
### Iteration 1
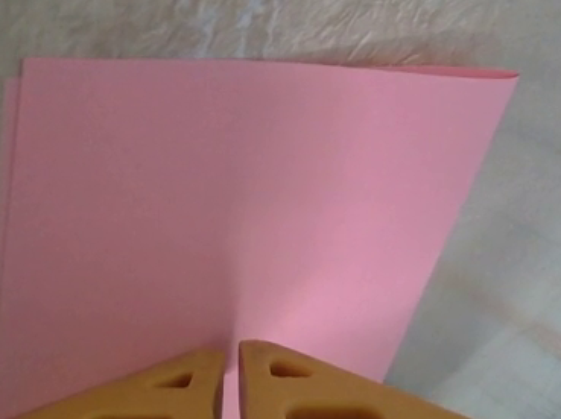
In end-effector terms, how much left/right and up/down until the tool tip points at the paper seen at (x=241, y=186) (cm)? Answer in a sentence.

Correction is 0.2 centimeters to the right and 3.4 centimeters up.


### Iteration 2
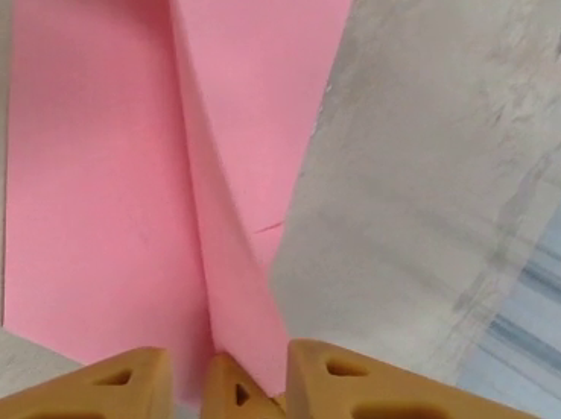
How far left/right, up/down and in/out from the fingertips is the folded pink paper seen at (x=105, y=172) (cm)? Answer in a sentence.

It's 2.6 centimeters to the left, 1.1 centimeters up and 4.6 centimeters forward.


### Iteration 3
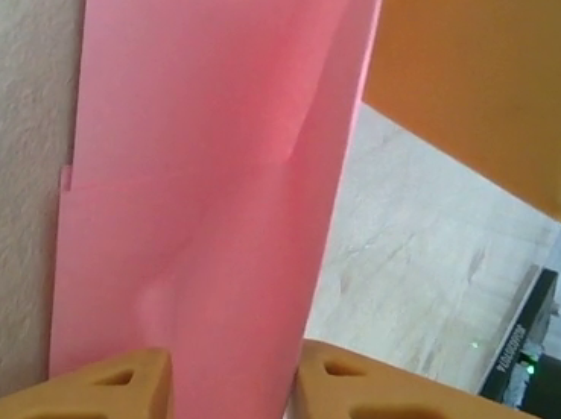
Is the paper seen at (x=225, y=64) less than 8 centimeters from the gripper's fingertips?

Yes.

